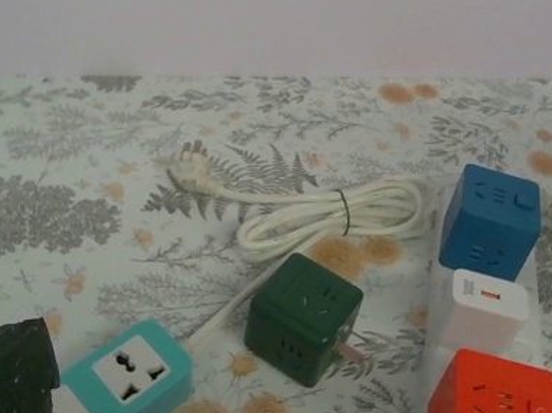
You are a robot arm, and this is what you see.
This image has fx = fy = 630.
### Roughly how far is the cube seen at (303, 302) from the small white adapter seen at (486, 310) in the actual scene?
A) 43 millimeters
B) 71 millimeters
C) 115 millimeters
C

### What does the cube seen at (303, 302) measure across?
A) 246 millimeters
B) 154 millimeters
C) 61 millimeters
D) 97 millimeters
C

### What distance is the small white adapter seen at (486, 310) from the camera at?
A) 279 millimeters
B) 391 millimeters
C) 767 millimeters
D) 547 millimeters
B

